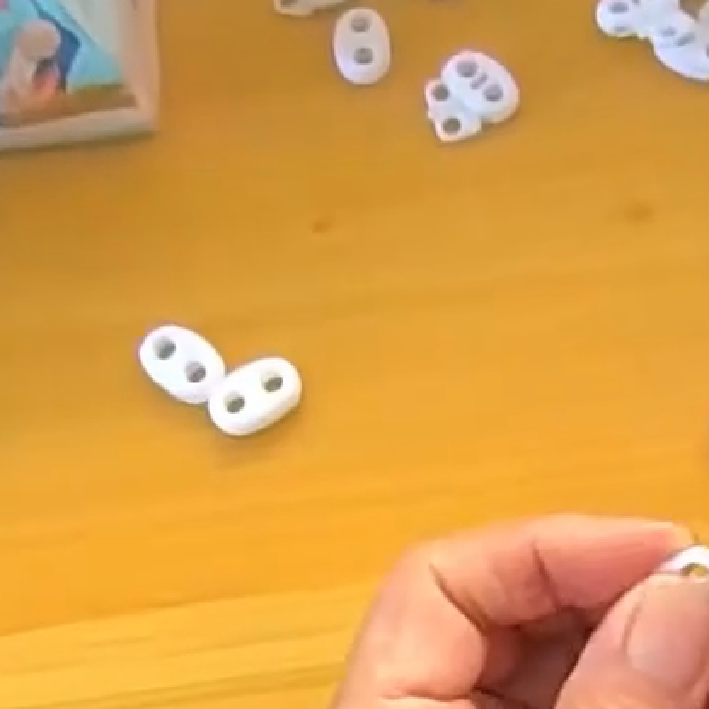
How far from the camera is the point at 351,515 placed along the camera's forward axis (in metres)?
0.284

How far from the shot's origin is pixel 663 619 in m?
0.197

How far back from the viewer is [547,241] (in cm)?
29.2

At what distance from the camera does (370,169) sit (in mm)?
307

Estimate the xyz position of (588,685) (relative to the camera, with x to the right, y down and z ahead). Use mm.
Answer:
(40, 56, 197)

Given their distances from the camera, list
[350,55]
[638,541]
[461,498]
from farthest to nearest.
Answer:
[350,55], [461,498], [638,541]

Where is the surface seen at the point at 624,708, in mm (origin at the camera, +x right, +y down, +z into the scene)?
(44, 58, 191)

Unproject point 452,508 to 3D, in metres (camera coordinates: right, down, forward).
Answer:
(0.024, 0.037, 0.282)

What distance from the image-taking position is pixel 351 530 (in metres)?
0.283

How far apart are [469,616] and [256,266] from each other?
0.412 ft

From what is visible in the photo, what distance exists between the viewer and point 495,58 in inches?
12.02

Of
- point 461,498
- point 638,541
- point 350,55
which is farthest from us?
point 350,55

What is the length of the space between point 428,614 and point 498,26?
17.8cm

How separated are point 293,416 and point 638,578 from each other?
10.9cm

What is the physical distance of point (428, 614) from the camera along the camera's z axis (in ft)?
0.663

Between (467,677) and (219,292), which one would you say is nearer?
(467,677)

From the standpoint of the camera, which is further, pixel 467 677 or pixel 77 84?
pixel 77 84

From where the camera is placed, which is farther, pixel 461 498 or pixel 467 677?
pixel 461 498

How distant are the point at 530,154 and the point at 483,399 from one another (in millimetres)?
67

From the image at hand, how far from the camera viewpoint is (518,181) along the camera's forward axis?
11.77 inches

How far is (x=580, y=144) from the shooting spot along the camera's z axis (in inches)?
11.83

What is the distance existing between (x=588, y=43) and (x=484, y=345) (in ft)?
0.297

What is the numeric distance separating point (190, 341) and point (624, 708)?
0.143m
